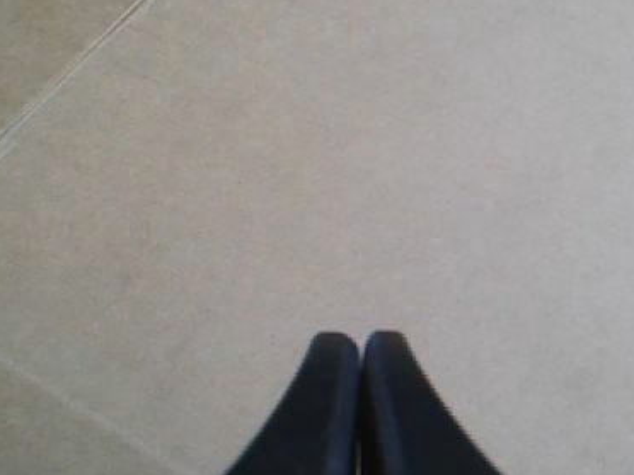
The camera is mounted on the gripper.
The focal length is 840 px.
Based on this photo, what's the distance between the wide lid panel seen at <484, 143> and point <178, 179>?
0.111m

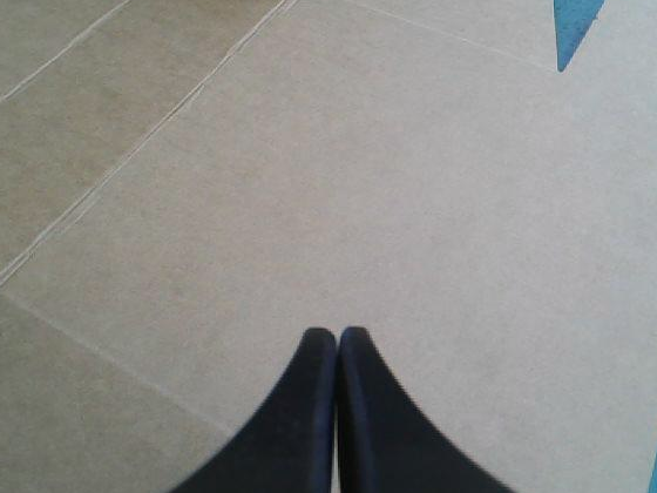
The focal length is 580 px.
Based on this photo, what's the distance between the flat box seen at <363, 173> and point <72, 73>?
0.188m

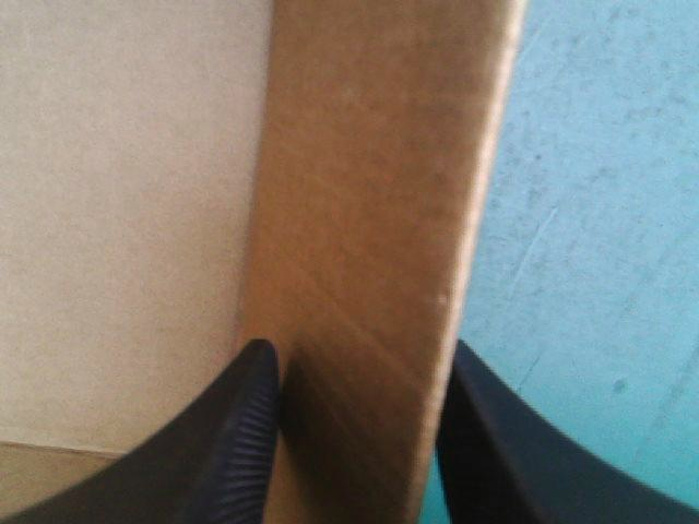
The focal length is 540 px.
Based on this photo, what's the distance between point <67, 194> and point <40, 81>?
0.034m

